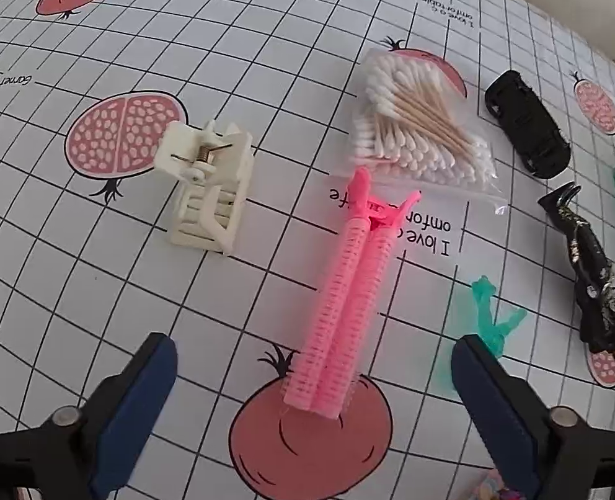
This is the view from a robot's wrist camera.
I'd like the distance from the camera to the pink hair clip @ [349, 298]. Approx. 14.9 centimetres
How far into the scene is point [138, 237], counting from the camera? Approx. 16.9 centimetres
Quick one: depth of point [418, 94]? Approx. 18.4 centimetres
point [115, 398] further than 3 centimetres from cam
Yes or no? Yes
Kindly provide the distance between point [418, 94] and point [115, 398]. Approx. 19.0 centimetres
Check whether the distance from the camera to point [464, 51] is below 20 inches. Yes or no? Yes
